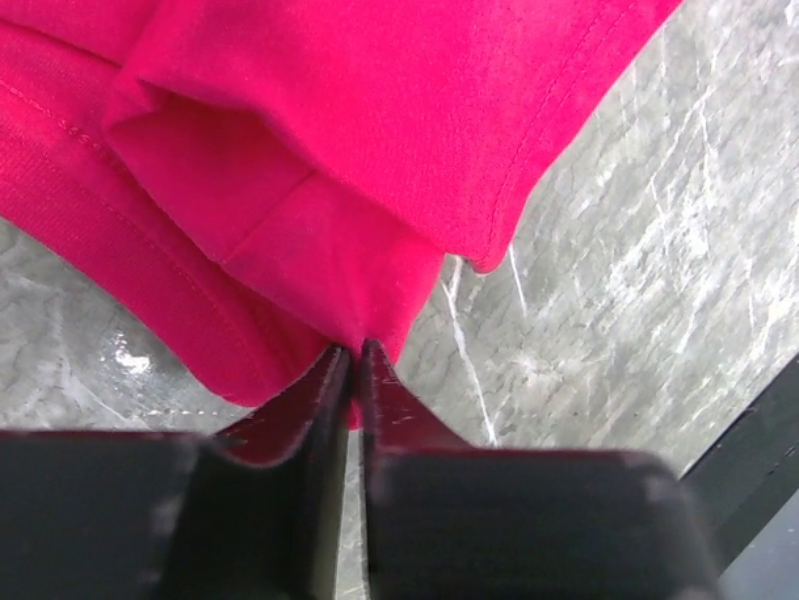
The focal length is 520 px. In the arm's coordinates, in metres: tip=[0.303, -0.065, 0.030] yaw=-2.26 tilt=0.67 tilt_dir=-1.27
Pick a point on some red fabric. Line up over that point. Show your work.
Red fabric: pixel (261, 150)
Where the gripper would land: (331, 320)
Gap right in the image ~ -0.024 m
Gap up in the image ~ 0.056 m
Image right, in the arm's axes = (cos(yaw), sin(yaw)) = (cos(-2.26), sin(-2.26)) = (-0.636, -0.772)
Image up, in the arm's axes = (-sin(yaw), cos(yaw)) = (0.772, -0.636)
Move = gap right * image right + gap up * image up = -0.024 * (-0.636, -0.772) + 0.056 * (0.772, -0.636) = (0.058, -0.017) m
Target = tip + move = (0.303, -0.065) + (0.058, -0.017) = (0.361, -0.082) m
Distance to move = sqrt(0.058**2 + (-0.017)**2) = 0.060 m
Lined up before moving (within 0.02 m)? 0.060 >= 0.02, so no
